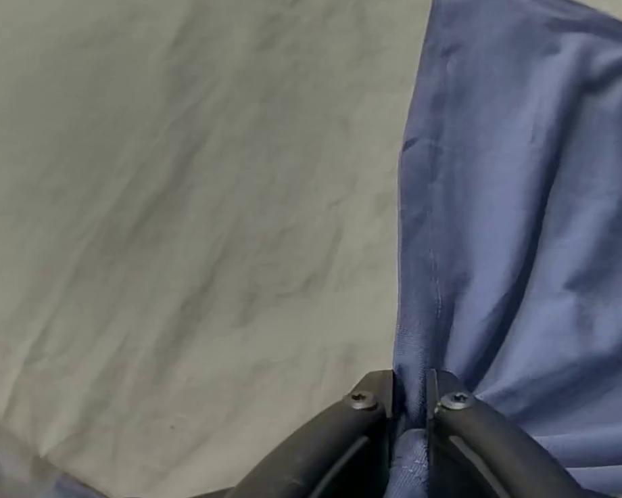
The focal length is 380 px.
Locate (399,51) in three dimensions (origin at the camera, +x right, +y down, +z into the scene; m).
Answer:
(0.058, -0.140, 0.243)

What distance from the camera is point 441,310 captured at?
0.504 feet

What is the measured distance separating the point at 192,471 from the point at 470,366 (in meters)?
0.121

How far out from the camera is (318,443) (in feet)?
0.257

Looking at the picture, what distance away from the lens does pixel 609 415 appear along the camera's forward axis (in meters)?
0.128

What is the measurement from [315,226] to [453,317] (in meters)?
0.077

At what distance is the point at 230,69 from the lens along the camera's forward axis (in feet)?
0.770

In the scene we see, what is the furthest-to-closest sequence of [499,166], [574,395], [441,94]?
[441,94] → [499,166] → [574,395]

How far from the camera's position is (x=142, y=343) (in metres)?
0.162

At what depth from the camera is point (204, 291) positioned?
6.77 inches

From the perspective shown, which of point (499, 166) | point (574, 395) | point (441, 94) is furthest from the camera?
point (441, 94)

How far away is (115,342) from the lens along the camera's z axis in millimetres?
162

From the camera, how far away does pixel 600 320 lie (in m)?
0.146

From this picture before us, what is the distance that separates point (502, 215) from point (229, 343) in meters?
0.145

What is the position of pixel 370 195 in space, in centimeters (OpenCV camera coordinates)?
(3.0, -2.7, 19.2)

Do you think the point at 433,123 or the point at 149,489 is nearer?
the point at 149,489

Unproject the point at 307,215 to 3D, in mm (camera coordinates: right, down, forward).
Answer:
(-2, -16, 188)

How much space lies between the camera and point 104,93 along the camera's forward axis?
0.230 m

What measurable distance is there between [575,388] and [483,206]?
0.337 ft

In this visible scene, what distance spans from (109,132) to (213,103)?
2.69 inches

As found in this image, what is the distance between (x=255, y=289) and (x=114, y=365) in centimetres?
7.4

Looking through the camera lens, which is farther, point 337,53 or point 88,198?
point 337,53

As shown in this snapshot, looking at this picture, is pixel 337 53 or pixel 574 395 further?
pixel 337 53
